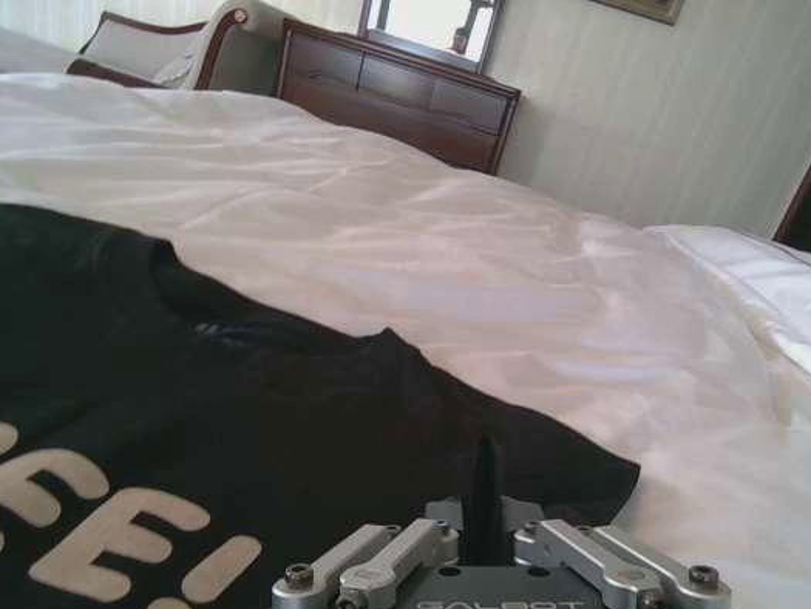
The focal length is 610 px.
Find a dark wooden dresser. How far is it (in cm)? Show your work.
Pixel: (442, 108)
Opposite edges: (281, 62), (507, 132)
Span in pixels = sqrt((507 - 281)^2 + (132 - 62)^2) = 237 px
Physical span: about 108.8 cm
Depth = focal length * physical span / span in pixels = 610 * 108.8 / 237 = 280.0 cm
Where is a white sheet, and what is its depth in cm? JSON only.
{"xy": [709, 367], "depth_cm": 56.6}
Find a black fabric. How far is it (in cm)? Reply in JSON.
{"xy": [305, 432], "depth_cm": 28.7}
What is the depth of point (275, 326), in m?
0.362
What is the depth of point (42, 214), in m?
0.382
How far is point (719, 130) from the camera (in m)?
3.045
